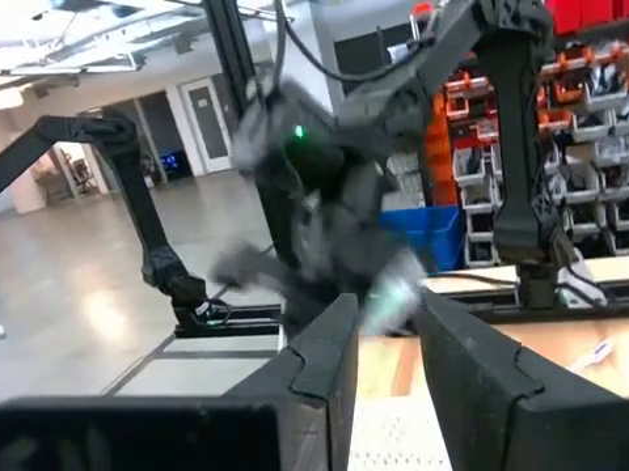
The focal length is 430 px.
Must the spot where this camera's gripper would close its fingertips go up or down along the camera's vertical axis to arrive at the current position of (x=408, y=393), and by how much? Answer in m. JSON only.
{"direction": "down", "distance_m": 0.179}

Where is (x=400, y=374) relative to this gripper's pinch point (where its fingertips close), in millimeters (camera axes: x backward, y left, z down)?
(-454, -98, 169)

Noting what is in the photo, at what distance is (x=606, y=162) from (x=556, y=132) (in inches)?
10.36

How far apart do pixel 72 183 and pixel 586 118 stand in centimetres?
536.8

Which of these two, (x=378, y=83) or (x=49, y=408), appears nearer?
(x=49, y=408)

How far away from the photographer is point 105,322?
301.4 cm

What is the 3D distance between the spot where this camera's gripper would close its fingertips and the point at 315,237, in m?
0.224

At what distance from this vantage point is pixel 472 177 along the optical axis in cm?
208.7

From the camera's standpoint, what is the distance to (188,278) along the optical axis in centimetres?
78.2

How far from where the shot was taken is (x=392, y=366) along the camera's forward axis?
581 millimetres

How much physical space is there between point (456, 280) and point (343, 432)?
2.323 feet

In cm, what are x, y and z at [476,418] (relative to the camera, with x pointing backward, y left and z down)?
(-6.8, -2.7, 3.0)

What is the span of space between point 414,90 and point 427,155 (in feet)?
7.742

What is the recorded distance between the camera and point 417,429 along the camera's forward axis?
0.451 m

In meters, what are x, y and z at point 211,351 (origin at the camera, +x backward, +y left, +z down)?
(-2.357, 0.558, 0.635)

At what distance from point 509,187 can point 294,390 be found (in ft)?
1.820

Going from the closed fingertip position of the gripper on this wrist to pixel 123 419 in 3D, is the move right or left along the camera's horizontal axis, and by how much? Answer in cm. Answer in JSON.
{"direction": "left", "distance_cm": 3.4}

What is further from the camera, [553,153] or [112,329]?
[112,329]

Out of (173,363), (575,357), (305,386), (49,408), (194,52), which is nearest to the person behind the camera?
(49,408)

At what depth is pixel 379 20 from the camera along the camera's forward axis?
15.031ft

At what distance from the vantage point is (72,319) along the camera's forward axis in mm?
3200

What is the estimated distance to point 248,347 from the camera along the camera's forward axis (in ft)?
7.592

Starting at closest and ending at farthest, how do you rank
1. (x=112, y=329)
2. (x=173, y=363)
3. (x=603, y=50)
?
(x=603, y=50) → (x=173, y=363) → (x=112, y=329)

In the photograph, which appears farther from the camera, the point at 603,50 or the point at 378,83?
the point at 603,50

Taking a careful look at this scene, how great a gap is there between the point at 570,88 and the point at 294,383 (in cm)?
225.2

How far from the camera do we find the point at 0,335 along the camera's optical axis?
123.9 cm

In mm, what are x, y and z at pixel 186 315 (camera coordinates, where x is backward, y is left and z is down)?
(-801, 235, 149)
